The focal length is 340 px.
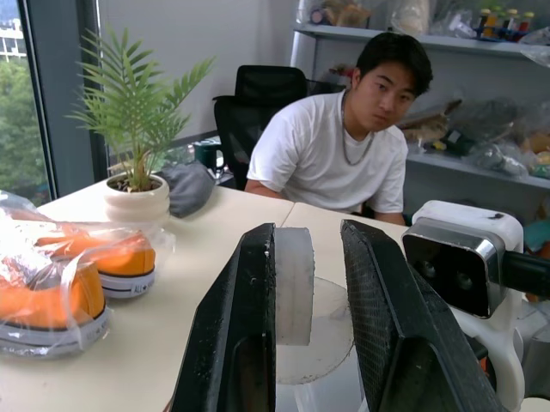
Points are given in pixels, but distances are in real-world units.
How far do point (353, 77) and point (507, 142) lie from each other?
30.99 inches

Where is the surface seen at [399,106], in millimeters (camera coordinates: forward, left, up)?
(861, -321, 260)

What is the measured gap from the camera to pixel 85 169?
34.76 inches

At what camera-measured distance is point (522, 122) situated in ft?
4.333

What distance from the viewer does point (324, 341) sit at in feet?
0.319

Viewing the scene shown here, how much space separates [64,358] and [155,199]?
0.234 m

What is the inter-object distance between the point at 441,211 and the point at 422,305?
0.112 meters

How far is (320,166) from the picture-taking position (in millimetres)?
958

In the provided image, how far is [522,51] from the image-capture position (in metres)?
1.105

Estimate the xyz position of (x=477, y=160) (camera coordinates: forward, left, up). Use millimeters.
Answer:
(1300, -790, 186)

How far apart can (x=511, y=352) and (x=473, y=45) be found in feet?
4.298

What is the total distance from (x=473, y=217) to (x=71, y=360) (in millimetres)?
337

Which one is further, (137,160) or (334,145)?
(334,145)

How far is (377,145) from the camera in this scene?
3.230 ft

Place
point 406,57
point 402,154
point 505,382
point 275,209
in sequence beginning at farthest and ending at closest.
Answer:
point 402,154 → point 406,57 → point 275,209 → point 505,382

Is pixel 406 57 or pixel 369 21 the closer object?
pixel 406 57

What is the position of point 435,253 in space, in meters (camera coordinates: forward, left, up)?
(0.155, -0.074, -0.021)

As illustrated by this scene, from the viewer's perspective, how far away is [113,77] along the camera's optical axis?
15.81 inches

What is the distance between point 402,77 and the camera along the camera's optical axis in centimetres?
82.3

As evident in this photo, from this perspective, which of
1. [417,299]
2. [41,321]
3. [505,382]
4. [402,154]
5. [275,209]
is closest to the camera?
[417,299]

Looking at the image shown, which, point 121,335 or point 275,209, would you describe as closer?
point 121,335

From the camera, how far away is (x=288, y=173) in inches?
37.33

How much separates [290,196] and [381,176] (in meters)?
0.282
